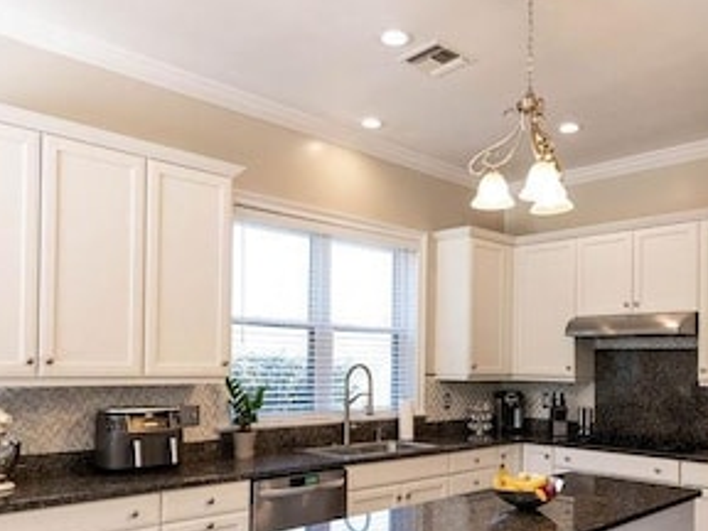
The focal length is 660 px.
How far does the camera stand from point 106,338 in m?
3.12

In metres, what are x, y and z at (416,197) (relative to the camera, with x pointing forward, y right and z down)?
(5.09, 0.50, -0.49)

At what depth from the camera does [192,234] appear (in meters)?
3.43

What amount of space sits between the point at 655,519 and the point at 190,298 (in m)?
2.39

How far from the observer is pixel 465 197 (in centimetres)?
551

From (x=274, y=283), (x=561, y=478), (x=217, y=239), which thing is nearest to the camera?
(x=561, y=478)

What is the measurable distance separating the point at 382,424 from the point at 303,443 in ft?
2.30

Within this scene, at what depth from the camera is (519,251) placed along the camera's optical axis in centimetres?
518

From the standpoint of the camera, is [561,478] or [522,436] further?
[522,436]

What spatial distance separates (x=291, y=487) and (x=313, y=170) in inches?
81.3

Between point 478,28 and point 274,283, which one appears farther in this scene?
point 274,283

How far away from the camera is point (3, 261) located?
288 centimetres

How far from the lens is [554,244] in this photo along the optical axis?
4.91 m

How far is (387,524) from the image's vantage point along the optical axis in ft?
7.17

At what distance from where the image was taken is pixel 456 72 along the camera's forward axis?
365cm

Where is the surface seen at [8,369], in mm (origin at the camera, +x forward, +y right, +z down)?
(2829, -1401, 448)

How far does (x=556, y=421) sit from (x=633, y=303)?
3.90 ft

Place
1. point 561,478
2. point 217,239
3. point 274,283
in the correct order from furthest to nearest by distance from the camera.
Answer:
point 274,283
point 217,239
point 561,478

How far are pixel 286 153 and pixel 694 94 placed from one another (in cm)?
243

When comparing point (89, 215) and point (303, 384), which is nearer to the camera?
point (89, 215)

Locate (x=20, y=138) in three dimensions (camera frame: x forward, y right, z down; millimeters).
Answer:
(2973, -1348, -493)

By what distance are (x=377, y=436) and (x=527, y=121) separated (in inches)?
108

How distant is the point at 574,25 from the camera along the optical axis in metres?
3.10
